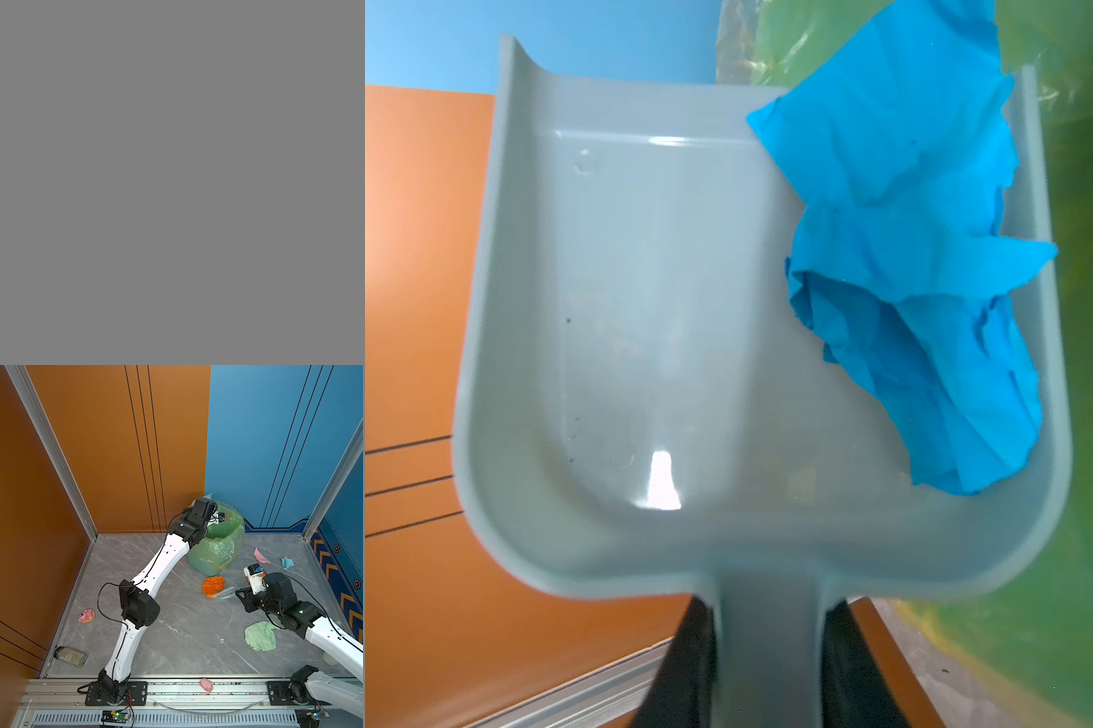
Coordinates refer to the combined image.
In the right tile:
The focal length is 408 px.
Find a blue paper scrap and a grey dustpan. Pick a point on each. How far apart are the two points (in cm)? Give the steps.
Blue paper scrap: pixel (911, 283), depth ≈ 8.6 cm
Grey dustpan: pixel (640, 316), depth ≈ 10.6 cm
Difference across the image ≈ 6.4 cm
Depth difference = 10.6 - 8.6 = 2.0 cm
Total distance = sqrt(difference across the image^2 + depth difference^2) = sqrt(6.4^2 + 2.0^2) = 6.7 cm
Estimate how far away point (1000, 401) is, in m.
0.09
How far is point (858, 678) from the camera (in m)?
0.07
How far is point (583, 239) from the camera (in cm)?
10.6
